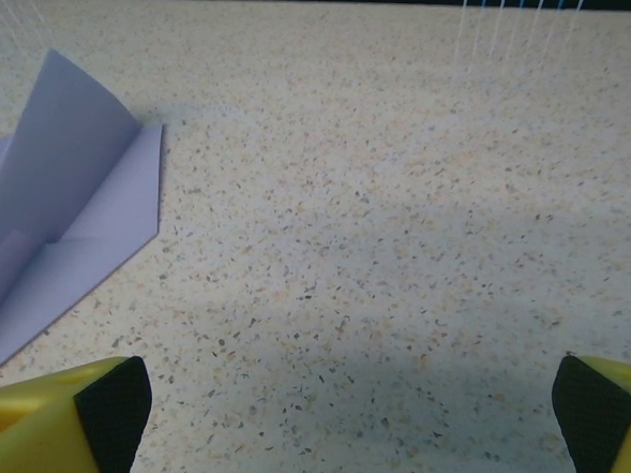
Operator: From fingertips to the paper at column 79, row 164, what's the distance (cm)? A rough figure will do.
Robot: 22
